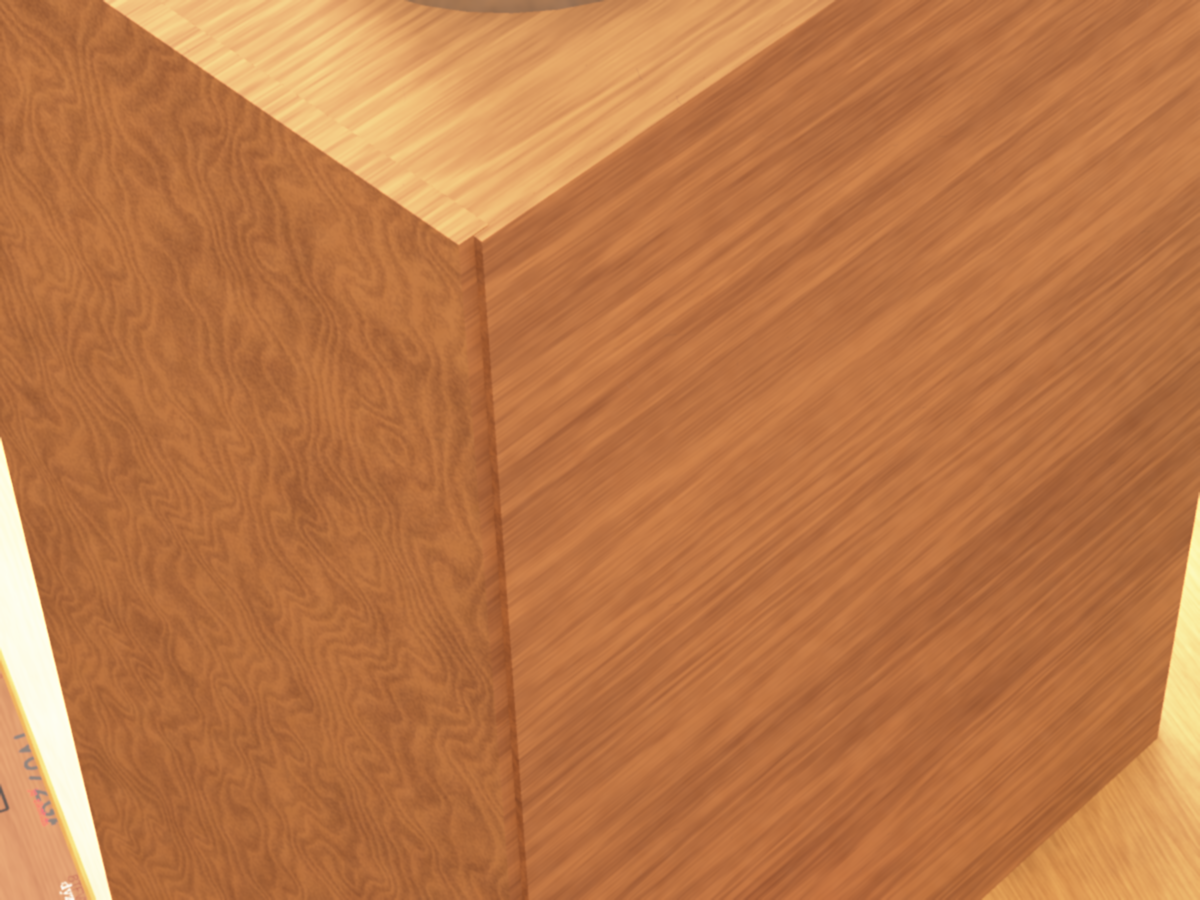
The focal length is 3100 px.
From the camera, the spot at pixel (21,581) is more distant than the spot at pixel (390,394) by 0.66 metres.
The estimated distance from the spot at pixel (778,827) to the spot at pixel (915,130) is 0.34 metres.
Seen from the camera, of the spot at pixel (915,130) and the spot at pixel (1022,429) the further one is the spot at pixel (1022,429).
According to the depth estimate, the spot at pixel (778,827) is 1.27 metres from the camera.
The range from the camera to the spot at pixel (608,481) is 1.02 metres.
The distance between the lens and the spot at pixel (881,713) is 1.29 metres.
